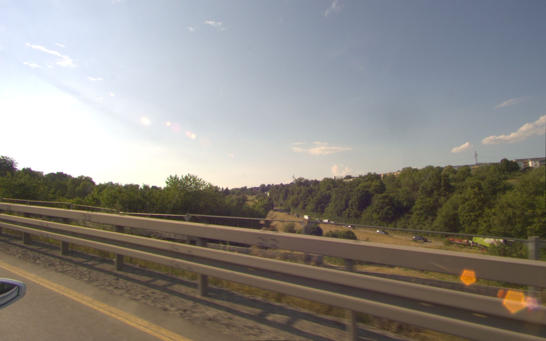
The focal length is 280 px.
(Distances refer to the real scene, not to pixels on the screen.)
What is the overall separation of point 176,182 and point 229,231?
11369 millimetres

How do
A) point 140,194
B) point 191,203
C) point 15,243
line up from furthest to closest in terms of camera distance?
point 191,203 > point 140,194 > point 15,243

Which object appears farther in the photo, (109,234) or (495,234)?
(495,234)

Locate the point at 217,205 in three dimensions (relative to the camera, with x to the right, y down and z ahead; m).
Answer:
(-8.53, 4.41, 42.28)

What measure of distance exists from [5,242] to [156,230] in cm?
3159

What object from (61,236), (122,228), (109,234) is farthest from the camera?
(109,234)

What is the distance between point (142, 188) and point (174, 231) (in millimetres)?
6945

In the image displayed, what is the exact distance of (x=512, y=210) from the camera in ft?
245

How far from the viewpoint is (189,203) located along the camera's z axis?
4061 centimetres

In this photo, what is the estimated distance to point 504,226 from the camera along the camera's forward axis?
244ft

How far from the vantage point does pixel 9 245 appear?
6452mm

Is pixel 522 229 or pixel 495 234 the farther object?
pixel 495 234

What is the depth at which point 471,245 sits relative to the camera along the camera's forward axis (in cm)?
7718

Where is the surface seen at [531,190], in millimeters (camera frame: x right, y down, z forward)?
(72407, 4074, 78265)

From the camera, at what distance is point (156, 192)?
1572 inches

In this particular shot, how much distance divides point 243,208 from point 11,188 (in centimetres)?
2803

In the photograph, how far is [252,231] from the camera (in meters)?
42.3

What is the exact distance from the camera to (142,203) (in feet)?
116

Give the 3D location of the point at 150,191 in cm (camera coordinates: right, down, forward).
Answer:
(-1639, 202, 3720)

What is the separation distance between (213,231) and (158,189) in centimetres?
1034

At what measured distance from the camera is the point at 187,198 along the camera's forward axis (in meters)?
41.4

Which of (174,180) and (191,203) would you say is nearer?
(191,203)

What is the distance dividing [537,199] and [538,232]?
8801mm
